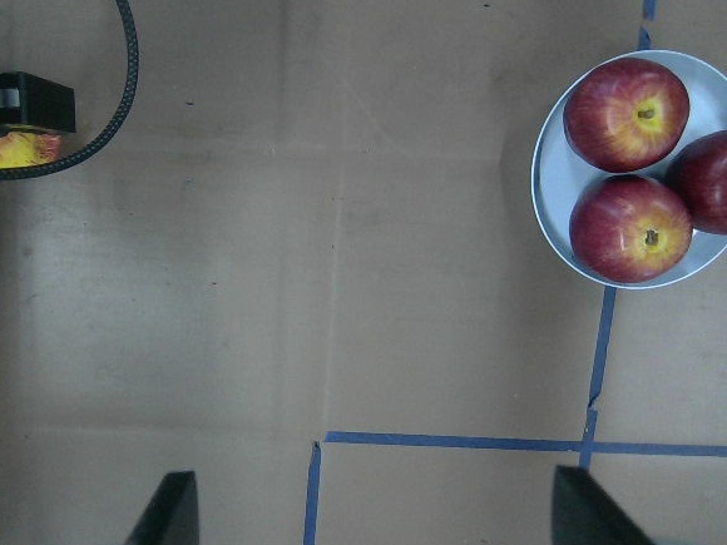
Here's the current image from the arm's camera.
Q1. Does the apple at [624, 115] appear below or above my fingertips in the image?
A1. above

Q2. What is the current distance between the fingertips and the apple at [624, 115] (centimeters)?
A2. about 33.8 cm

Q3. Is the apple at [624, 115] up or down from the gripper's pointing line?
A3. up

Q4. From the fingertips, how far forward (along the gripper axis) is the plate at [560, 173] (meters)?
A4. about 0.310 m

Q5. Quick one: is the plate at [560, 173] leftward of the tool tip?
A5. no

